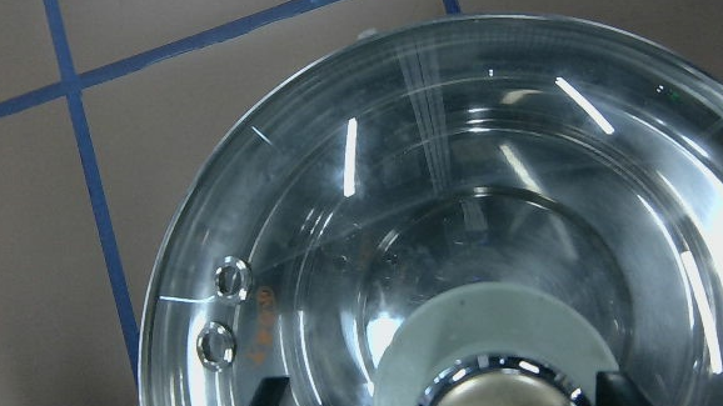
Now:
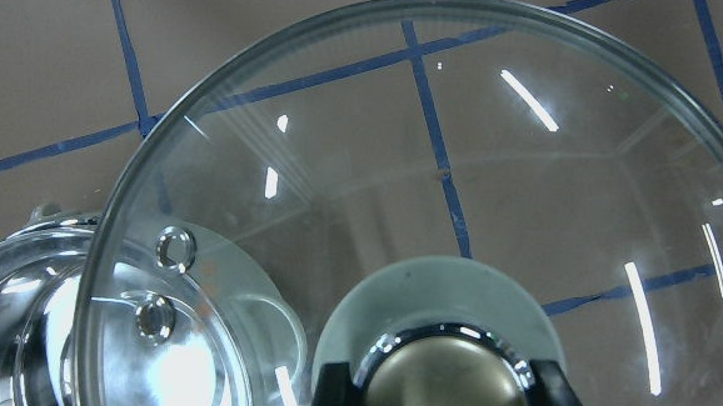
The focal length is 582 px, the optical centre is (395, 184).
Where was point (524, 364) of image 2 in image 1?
moved
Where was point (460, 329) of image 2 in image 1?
moved
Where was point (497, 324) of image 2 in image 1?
moved
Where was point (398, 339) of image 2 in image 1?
moved
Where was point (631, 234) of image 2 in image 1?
out of view
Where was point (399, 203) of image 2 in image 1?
out of view
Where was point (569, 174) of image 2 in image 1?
out of view
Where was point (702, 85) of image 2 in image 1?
out of view
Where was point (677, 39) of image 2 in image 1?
out of view
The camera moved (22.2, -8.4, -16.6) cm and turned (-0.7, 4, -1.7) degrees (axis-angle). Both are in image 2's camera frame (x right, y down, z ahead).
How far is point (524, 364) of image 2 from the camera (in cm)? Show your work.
Same point in image 1: it moved, so can't triangulate
Estimated depth: about 13.7 cm
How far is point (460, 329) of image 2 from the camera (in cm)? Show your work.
Same point in image 1: it moved, so can't triangulate
Estimated depth: about 14.1 cm
